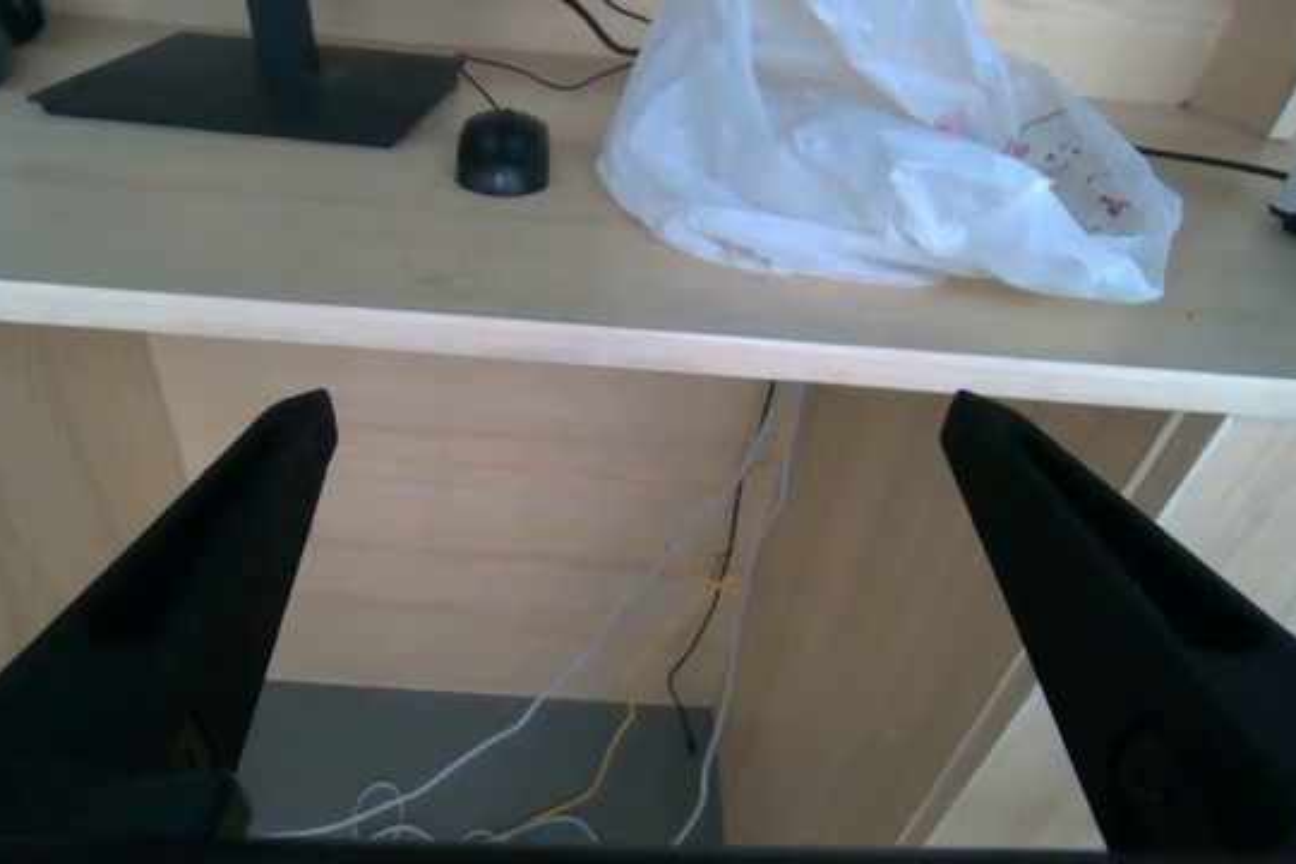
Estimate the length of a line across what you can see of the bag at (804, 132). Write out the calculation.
Real span ≈ 27.3 cm
Opposite edges: (619, 118), (1143, 158)
Apparent span = √((1143 − 619)² + (158 − 118)²) = 526 px
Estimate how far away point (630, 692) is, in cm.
115.1
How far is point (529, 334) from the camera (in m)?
0.31
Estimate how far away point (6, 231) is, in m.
0.34
